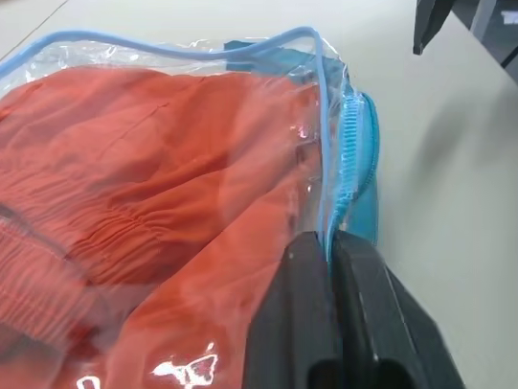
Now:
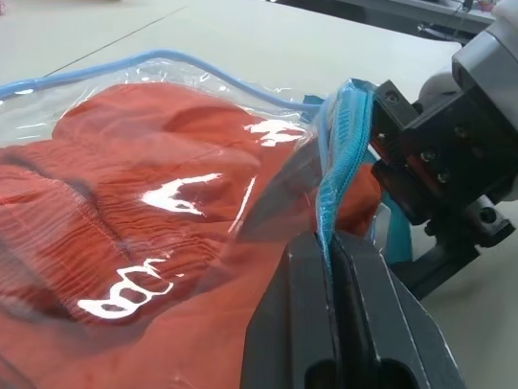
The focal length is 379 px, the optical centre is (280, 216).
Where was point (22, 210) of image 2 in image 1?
out of view
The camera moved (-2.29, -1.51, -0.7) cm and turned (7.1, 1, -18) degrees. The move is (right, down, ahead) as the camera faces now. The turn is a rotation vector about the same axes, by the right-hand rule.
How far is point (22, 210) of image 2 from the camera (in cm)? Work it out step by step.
Same point in image 1: out of view, so can't triangulate
Estimated depth ≈ 12.9 cm
